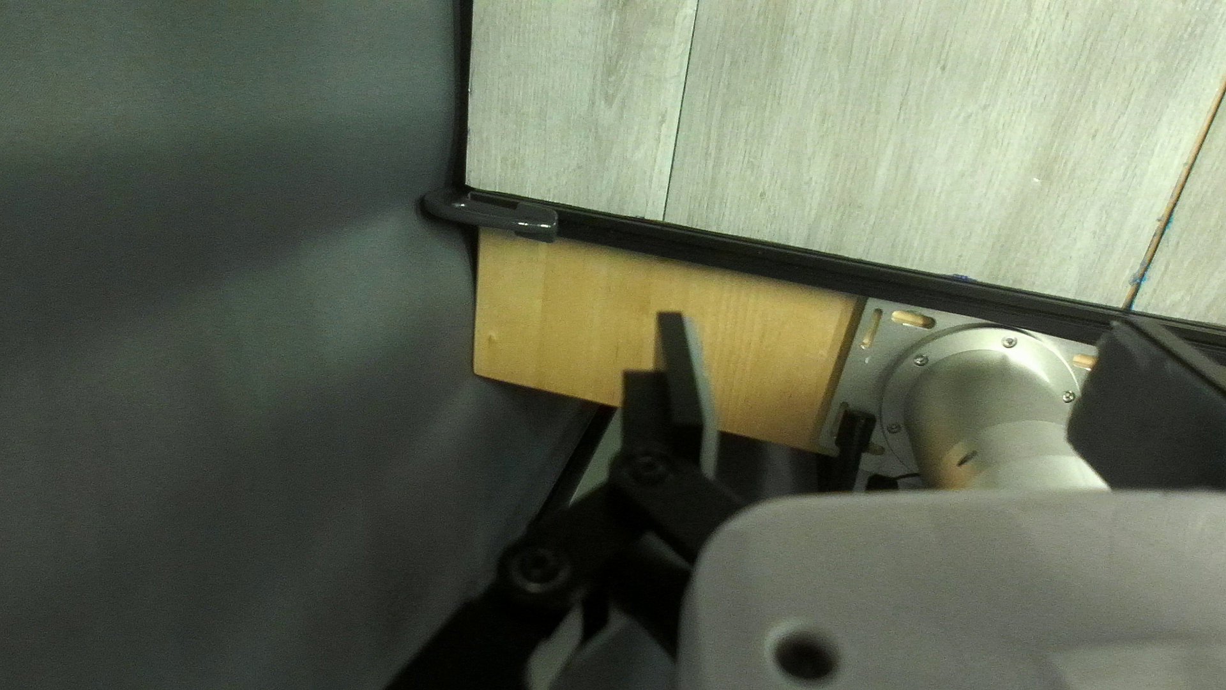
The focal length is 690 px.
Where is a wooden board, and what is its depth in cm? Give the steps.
Pixel: (572, 296)
Edges: (478, 295), (837, 374)
Size in pixels = √((837 - 478)² + (374 - 295)²) = 368 px
Real size ≈ 28.9 cm
Depth = focal length · real size / size in pixels = 690 · 28.9 / 368 = 54.2 cm
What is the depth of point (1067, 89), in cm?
41.3
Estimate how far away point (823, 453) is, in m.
0.543
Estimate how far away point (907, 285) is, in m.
0.469
